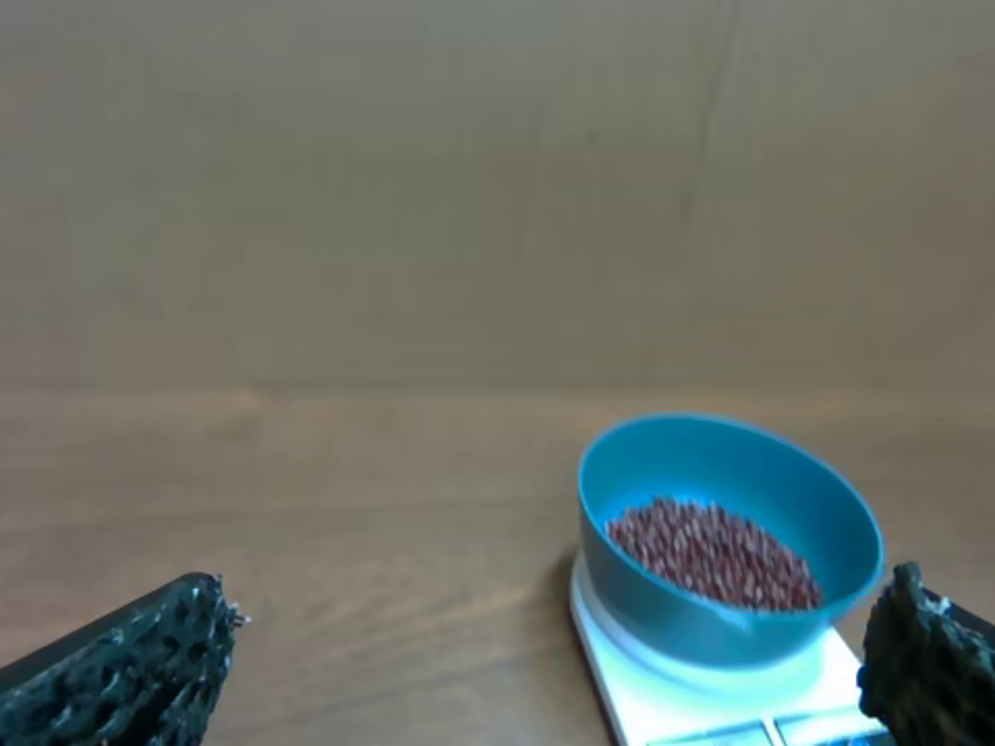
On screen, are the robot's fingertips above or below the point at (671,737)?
Above.
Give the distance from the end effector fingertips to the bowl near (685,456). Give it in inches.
14.4 in.
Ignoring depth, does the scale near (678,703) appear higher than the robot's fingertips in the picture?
No.
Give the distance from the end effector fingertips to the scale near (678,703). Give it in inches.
11.5 in.
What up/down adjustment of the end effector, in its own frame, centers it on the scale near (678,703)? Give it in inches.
Down: 9.2 in.
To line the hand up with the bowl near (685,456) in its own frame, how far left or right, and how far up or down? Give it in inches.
Right: 3.3 in, down: 6.9 in.
